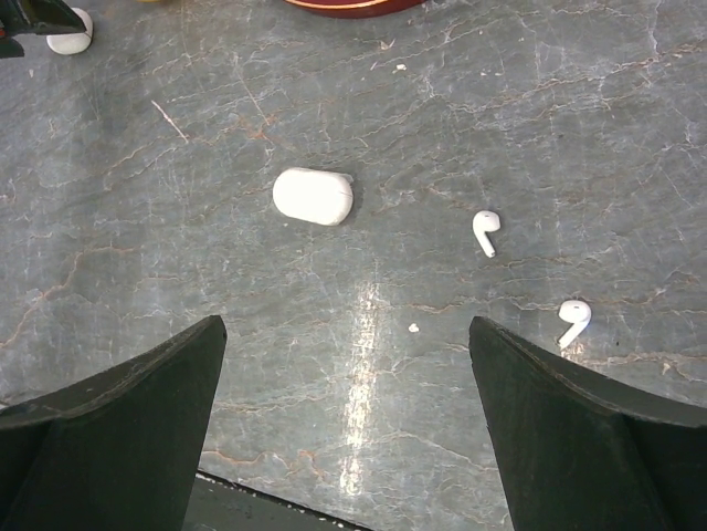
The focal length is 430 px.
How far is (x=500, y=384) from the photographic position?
11.8cm

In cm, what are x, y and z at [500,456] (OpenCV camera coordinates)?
(4.2, 5.3, 11.9)

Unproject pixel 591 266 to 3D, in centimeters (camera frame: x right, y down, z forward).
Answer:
(15.6, 0.0, 27.9)

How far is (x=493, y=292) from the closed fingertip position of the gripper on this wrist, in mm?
181

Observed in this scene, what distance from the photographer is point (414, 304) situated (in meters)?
0.32

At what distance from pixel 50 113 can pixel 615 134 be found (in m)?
0.56

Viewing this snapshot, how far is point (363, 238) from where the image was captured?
33.7cm

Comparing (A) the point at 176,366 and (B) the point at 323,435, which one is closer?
(A) the point at 176,366

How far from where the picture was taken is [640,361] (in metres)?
0.27

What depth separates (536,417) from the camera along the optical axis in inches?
3.79

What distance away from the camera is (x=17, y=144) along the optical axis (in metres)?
0.50

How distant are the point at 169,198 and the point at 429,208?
0.25 metres

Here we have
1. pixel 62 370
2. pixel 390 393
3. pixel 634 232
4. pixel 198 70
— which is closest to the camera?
pixel 634 232

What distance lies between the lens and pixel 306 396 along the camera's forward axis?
1.120 feet

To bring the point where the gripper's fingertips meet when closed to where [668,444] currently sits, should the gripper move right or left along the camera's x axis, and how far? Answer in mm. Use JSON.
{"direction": "right", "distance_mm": 44}

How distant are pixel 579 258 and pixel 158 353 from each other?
0.27 meters

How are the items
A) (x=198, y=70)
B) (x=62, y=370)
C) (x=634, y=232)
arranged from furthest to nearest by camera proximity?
(x=62, y=370)
(x=198, y=70)
(x=634, y=232)

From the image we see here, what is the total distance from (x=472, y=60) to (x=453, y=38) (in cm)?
2.4

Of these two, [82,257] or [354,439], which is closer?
[354,439]

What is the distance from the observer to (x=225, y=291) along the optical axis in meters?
0.38

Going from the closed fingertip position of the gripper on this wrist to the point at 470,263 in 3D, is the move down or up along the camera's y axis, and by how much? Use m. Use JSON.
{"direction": "up", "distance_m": 0.023}

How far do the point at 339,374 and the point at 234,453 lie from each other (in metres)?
0.12

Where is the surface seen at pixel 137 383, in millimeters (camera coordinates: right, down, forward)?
(-45, 24, 90)

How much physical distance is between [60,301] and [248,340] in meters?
0.24

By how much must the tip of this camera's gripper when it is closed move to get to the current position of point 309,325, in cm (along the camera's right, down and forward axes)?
(-3.1, 2.7, 19.7)

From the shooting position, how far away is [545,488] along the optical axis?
0.09 metres

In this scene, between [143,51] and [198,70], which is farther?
[143,51]
